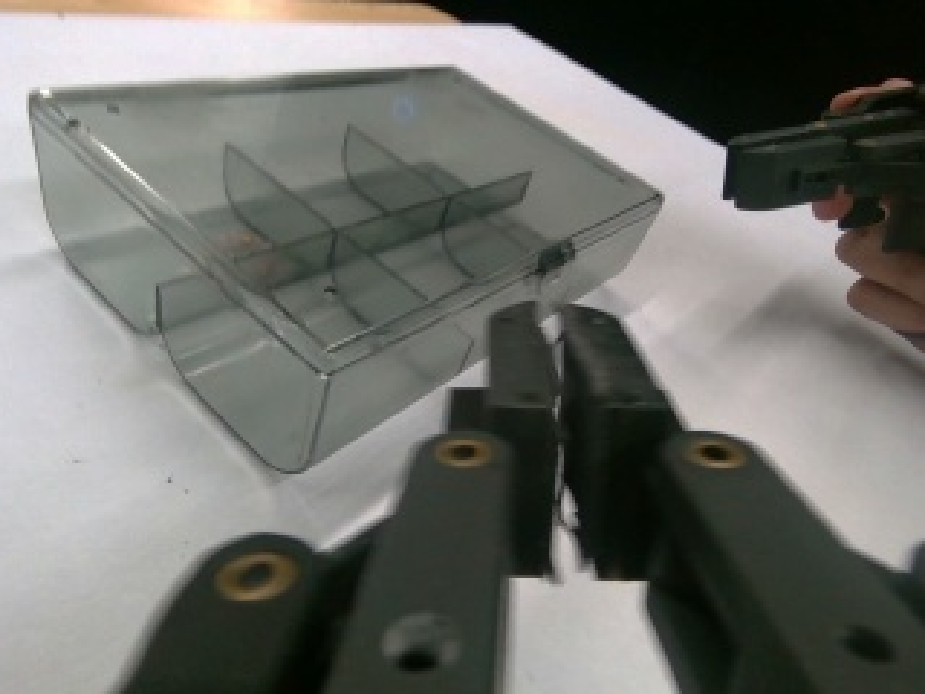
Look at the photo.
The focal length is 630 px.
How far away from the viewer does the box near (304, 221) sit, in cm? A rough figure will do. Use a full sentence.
Seen from the camera, the box near (304, 221) lies at a depth of 22 centimeters.
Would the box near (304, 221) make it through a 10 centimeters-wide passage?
no
